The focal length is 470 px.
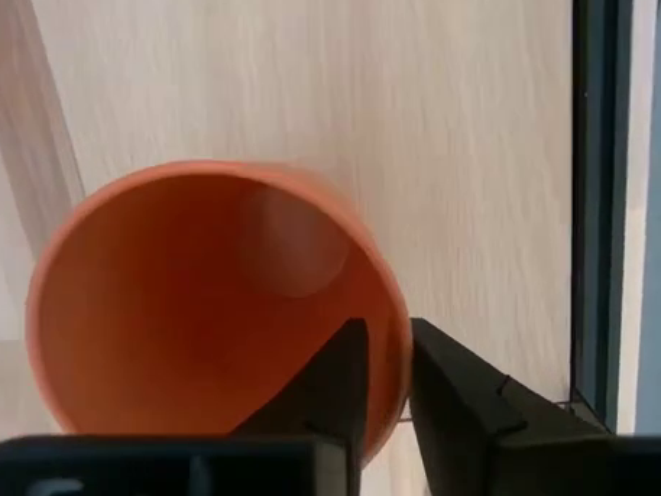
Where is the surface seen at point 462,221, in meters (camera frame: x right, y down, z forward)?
(0.056, -0.011, 0.198)

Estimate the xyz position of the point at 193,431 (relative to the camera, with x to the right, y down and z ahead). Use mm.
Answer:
(-34, 46, 119)

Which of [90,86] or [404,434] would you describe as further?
[404,434]

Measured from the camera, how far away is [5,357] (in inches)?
10.53

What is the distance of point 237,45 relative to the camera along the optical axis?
0.183 meters

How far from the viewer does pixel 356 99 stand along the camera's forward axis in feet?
0.612

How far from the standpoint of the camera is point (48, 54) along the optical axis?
0.188m

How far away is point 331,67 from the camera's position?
184 millimetres

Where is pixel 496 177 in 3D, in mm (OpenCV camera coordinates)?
(69, -29, 193)

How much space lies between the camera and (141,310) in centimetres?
13.2

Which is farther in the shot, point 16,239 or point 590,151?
point 16,239

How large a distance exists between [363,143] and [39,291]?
5.09 inches

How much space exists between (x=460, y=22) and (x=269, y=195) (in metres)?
0.099

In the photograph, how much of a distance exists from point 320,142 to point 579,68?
0.359ft

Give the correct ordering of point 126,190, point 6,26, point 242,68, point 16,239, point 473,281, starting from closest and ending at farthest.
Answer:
point 126,190, point 242,68, point 473,281, point 6,26, point 16,239

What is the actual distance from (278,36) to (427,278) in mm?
115

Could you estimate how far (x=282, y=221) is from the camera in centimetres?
19.8

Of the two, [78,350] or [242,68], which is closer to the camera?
[78,350]

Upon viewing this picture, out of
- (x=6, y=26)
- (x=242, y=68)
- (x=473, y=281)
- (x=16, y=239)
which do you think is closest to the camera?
(x=242, y=68)

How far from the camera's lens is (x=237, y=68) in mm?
185

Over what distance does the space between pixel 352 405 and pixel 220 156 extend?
0.484 ft

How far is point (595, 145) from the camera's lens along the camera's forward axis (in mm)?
207

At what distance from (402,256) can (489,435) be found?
0.468 feet
